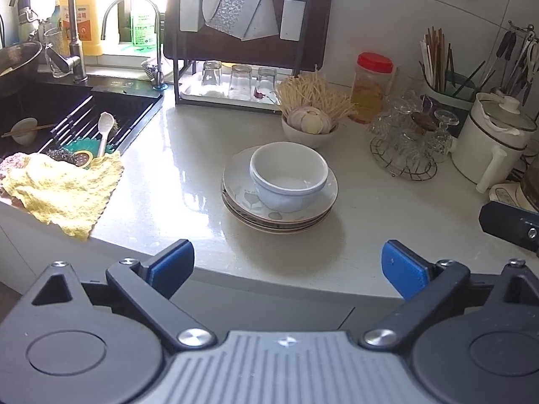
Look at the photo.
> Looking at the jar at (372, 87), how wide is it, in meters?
Somewhere near 0.095 meters.
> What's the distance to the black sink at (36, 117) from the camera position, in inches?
Depth: 33.4 inches.
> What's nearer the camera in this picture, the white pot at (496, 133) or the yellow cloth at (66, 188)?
The yellow cloth sits closer.
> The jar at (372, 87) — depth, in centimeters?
Estimated at 75.6 centimeters.
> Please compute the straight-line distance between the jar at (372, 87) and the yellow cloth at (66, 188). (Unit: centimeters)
About 71.8 centimeters apart.
